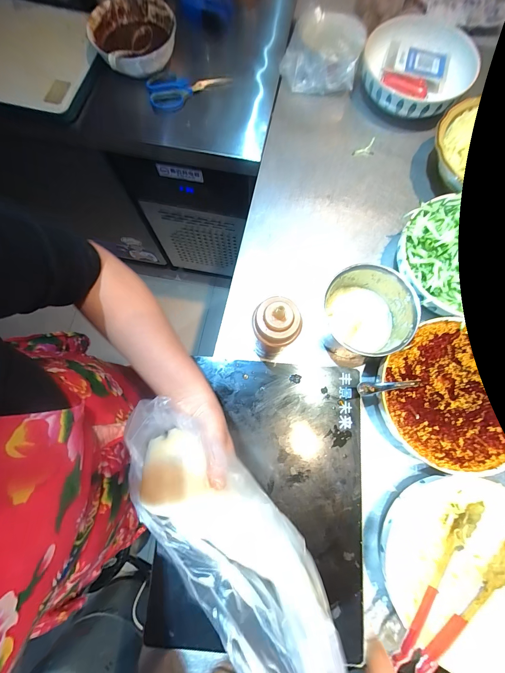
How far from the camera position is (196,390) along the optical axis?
35.0 cm

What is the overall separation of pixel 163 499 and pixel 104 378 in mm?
254

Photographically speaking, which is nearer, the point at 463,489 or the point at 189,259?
the point at 463,489

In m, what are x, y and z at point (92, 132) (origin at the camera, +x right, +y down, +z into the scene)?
(-0.332, -0.424, 0.604)

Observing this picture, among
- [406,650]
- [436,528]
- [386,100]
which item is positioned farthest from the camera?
[386,100]

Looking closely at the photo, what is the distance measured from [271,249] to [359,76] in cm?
44.4

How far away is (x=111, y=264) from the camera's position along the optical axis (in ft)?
1.14

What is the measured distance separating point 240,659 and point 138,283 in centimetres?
35.8

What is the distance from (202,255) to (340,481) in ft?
2.86

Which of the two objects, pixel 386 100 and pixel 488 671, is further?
pixel 386 100

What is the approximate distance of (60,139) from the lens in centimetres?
62.7

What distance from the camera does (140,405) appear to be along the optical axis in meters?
0.33

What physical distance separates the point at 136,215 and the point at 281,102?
50.8cm

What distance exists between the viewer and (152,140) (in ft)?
2.00

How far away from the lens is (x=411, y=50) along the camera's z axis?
64.1 cm

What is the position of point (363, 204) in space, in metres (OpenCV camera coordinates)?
(0.226, -0.268, 0.592)

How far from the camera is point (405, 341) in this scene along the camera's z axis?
0.42 m

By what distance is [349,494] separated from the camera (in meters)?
0.44

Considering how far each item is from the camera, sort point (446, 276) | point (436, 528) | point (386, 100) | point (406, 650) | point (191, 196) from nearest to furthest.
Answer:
point (406, 650) < point (436, 528) < point (446, 276) < point (386, 100) < point (191, 196)

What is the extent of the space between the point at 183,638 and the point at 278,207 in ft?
2.32

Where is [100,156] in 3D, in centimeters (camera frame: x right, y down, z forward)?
(-33.7, -39.9, 64.6)

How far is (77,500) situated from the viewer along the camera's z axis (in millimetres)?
241

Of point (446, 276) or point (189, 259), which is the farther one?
point (189, 259)
